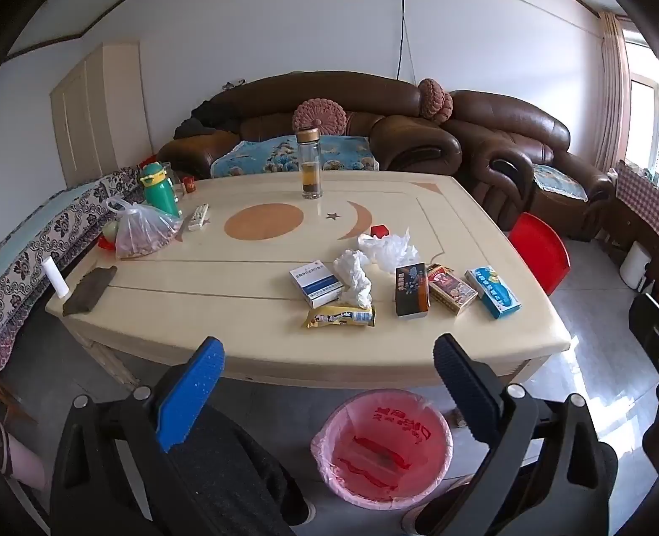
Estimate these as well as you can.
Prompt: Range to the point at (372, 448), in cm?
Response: It's about 57.6 cm away.

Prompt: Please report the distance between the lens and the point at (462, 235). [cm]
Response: Approximately 56.4 cm.

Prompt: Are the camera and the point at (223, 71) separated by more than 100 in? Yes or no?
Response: No.

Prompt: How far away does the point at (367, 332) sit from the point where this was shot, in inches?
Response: The depth is 14.5 in.

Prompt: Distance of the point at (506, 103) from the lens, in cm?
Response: Its depth is about 138.9 cm.

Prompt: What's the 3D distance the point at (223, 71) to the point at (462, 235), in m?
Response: 2.262 m

